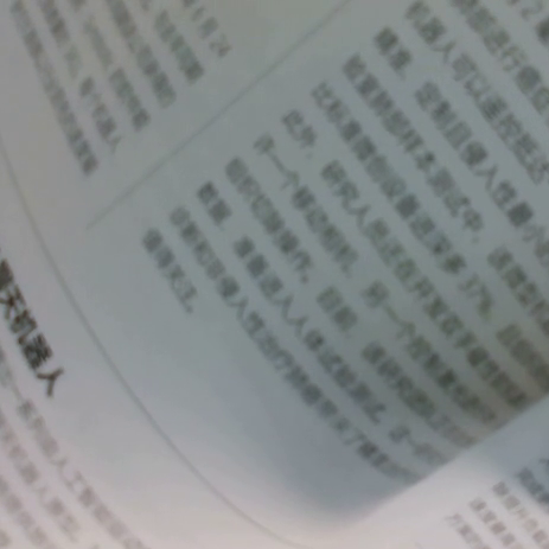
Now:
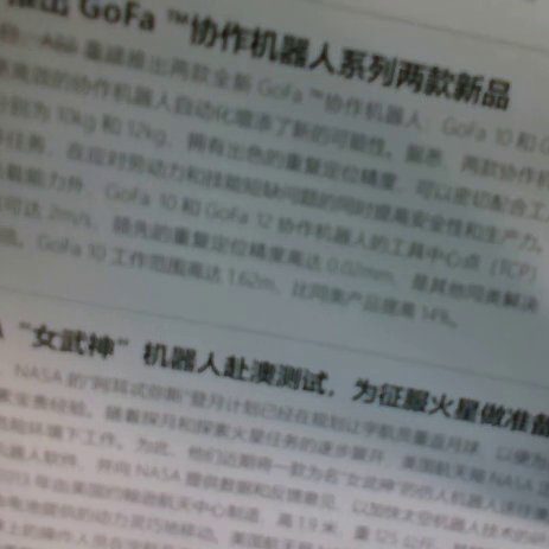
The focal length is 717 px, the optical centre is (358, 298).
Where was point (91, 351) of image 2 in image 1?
out of view
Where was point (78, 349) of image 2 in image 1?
out of view
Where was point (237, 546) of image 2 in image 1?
out of view
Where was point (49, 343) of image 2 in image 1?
out of view
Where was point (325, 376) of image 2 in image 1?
out of view
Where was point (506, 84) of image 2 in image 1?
out of view
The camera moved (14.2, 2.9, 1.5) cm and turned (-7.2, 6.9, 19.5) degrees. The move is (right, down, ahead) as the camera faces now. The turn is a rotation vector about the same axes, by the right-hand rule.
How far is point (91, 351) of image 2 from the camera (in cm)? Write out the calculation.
Same point in image 1: out of view, so can't triangulate
Depth ≈ 11.4 cm
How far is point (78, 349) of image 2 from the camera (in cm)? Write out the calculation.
Same point in image 1: out of view, so can't triangulate
Depth ≈ 11.4 cm
